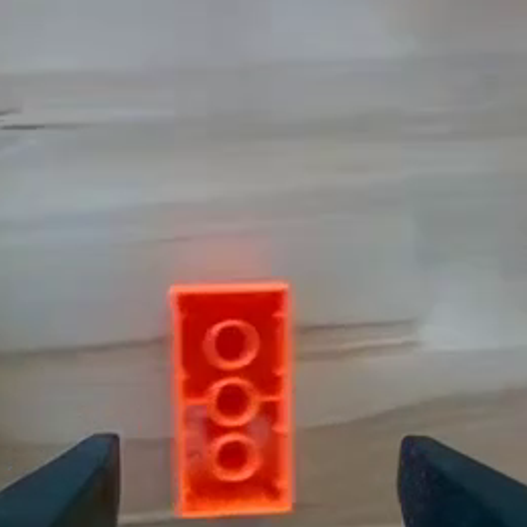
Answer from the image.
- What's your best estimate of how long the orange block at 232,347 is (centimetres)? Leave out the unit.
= 6.4
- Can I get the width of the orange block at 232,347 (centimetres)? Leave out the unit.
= 3.2
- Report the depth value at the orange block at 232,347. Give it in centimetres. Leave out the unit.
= 18.0
